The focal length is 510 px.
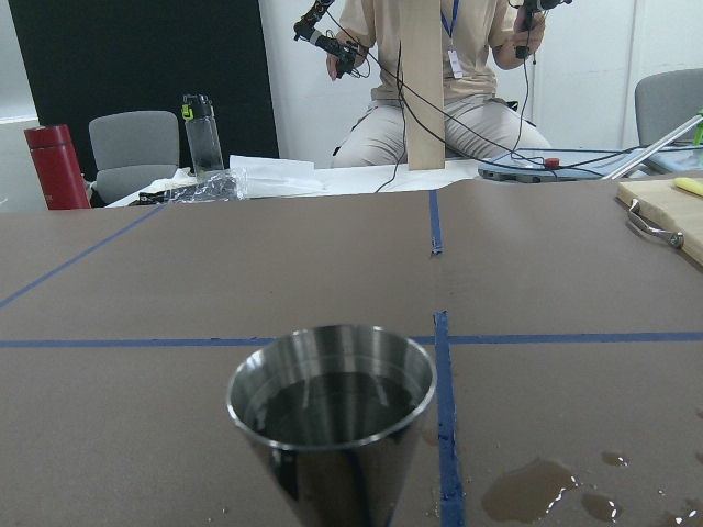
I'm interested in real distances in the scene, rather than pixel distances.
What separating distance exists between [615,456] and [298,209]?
1.683ft

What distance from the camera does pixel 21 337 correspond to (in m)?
0.411

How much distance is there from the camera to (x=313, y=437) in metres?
0.132

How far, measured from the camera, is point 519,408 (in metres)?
0.276

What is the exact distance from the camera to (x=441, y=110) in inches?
49.06

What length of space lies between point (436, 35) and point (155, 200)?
735mm

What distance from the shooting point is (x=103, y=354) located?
374 millimetres

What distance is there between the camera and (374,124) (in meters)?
1.555

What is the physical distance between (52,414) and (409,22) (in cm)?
113.5

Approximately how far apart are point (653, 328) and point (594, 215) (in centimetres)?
24.4

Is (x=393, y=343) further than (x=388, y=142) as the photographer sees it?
No

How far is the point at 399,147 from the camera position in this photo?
1509 millimetres

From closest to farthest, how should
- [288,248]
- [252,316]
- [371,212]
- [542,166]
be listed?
[252,316] → [288,248] → [371,212] → [542,166]

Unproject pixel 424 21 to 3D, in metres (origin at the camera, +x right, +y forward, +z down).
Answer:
(0.167, 1.179, -0.566)

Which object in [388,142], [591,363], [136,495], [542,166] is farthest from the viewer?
[388,142]

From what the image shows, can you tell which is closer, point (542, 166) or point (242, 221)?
point (242, 221)

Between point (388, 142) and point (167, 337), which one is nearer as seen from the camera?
point (167, 337)

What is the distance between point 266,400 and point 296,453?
0.106 ft

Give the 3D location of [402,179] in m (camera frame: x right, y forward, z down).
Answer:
(0.122, 1.236, -0.211)

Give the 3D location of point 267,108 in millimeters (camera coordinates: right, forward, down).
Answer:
(-406, 2451, -760)

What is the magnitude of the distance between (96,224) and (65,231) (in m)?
0.039

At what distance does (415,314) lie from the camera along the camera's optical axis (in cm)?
38.4

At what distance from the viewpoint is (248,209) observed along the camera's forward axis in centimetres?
70.6
